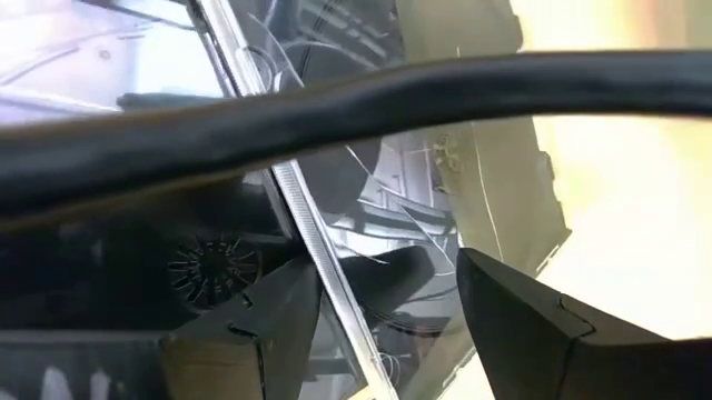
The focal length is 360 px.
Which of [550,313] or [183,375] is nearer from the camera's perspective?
[183,375]

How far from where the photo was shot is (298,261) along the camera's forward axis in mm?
95

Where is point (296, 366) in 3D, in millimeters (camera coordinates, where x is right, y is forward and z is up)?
(-14, 81, -37)

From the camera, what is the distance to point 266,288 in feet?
0.256

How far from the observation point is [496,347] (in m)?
0.082

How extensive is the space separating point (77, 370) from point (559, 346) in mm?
67

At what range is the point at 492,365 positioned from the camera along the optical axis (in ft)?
0.278

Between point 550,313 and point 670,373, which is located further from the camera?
point 550,313

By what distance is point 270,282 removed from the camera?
81 mm

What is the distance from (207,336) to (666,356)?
63 millimetres

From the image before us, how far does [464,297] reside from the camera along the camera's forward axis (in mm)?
100

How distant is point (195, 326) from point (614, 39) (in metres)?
0.208

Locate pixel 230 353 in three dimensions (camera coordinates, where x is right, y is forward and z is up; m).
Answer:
(-0.018, 0.049, -0.021)

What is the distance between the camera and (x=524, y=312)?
7.0 centimetres

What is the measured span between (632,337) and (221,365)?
0.063m

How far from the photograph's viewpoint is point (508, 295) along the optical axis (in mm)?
76

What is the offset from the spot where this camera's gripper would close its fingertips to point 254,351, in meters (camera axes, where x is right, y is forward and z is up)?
(-0.027, -0.053, -0.004)

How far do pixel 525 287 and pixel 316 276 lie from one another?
0.175 ft

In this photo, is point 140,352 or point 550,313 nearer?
point 140,352

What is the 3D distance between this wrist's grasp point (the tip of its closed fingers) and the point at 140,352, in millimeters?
81

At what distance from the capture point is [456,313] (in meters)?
0.137

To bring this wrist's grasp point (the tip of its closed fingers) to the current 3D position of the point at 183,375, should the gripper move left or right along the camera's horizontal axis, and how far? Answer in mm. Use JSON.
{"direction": "left", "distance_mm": 29}

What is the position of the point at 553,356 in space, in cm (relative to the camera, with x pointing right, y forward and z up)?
(3.4, 6.2, -2.7)
